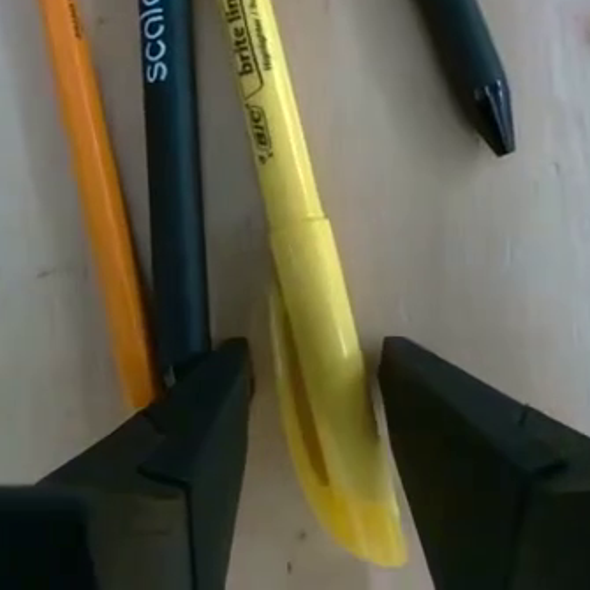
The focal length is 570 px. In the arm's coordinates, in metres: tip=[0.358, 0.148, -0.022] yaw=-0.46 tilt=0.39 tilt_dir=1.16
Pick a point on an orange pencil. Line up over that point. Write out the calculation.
Orange pencil: at (90, 185)
Where the gripper would land: (328, 371)
Offset right in the picture: about -0.039 m
Offset up in the picture: about 0.032 m
Picture right, in the arm's axes = (cos(yaw), sin(yaw)) = (cos(-0.46), sin(-0.46)) = (0.896, -0.444)
Picture up, in the arm's axes = (-sin(yaw), cos(yaw)) = (0.444, 0.896)
Move = offset right * picture right + offset up * picture up = -0.039 * (0.896, -0.444) + 0.032 * (0.444, 0.896) = (-0.021, 0.046) m
New position = tip + move = (0.358, 0.148) + (-0.021, 0.046) = (0.337, 0.194) m
Distance to move = sqrt((-0.021)^2 + 0.046^2) = 0.051 m
Lined up to begin with (within 0.02 m)? 0.051 >= 0.02, so no
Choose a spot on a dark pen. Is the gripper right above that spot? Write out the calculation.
Dark pen: at (173, 185)
Where the gripper would land: (328, 371)
Offset right in the picture: about -0.026 m
Offset up in the picture: about 0.032 m
Picture right, in the arm's axes = (cos(yaw), sin(yaw)) = (cos(-0.46), sin(-0.46)) = (0.896, -0.444)
Picture up, in the arm's axes = (-sin(yaw), cos(yaw)) = (0.444, 0.896)
Move = offset right * picture right + offset up * picture up = -0.026 * (0.896, -0.444) + 0.032 * (0.444, 0.896) = (-0.009, 0.040) m
New position = tip + move = (0.358, 0.148) + (-0.009, 0.040) = (0.349, 0.188) m
Distance to move = sqrt((-0.009)^2 + 0.040^2) = 0.041 m
Lined up (within 0.02 m)? 0.041 >= 0.02, so no
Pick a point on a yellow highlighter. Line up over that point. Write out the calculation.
Yellow highlighter: at (302, 289)
Where the gripper would land: (328, 371)
Offset right in the picture: about -0.006 m
Offset up in the picture: about 0.015 m
Picture right, in the arm's axes = (cos(yaw), sin(yaw)) = (cos(-0.46), sin(-0.46)) = (0.896, -0.444)
Picture up, in the arm's axes = (-sin(yaw), cos(yaw)) = (0.444, 0.896)
Move = offset right * picture right + offset up * picture up = -0.006 * (0.896, -0.444) + 0.015 * (0.444, 0.896) = (0.001, 0.016) m
New position = tip + move = (0.358, 0.148) + (0.001, 0.016) = (0.359, 0.164) m
Distance to move = sqrt(0.001^2 + 0.016^2) = 0.016 m
Lined up to begin with (within 0.02 m)? 0.016 < 0.02, so yes
